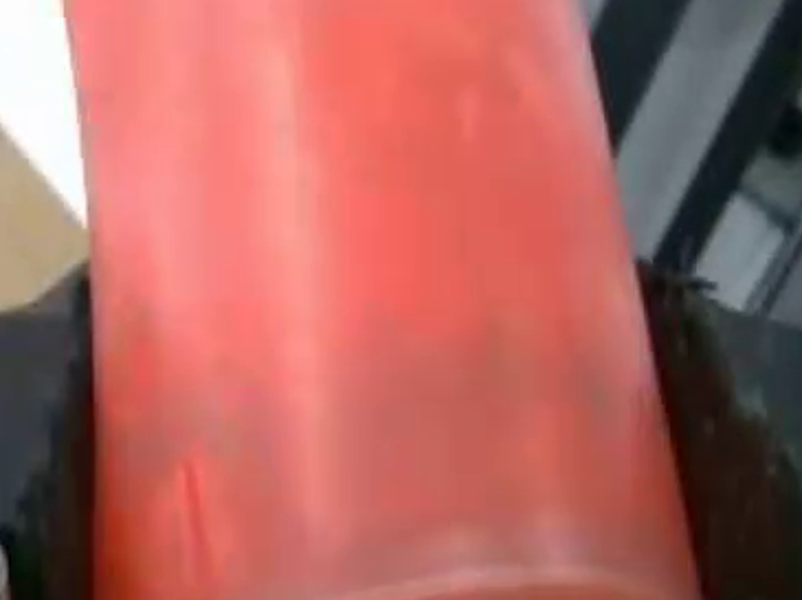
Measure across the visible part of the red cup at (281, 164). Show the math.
True span ≈ 5.6 cm
Edges: (86, 182), (607, 136)
Apparent span = √((607 - 86)² + (182 - 136)²) = 523 px
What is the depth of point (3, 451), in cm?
9.7
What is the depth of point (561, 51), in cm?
11.6
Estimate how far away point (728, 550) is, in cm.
10.5
